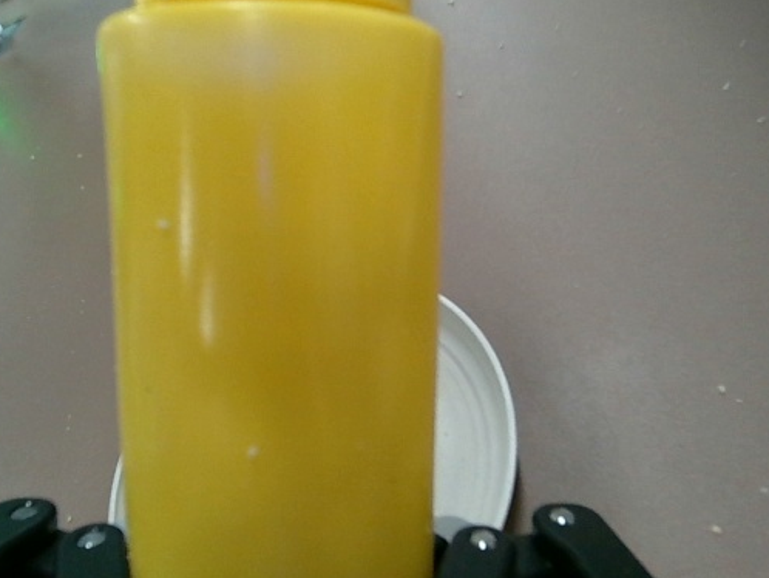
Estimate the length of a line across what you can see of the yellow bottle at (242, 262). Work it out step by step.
Real span ≈ 4.3 cm
Edge pixels: (115, 262), (437, 262)
Apparent span = 437 - 115 = 322 px
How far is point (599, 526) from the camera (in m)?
0.106
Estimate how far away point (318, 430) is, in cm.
7.5
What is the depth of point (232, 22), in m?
0.068
